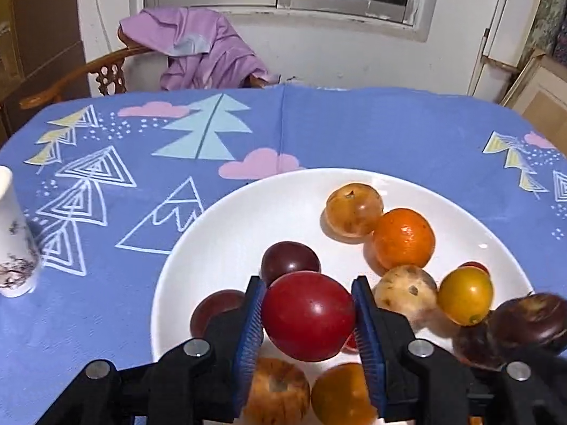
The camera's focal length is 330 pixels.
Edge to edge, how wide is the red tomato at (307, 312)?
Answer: 3.1 cm
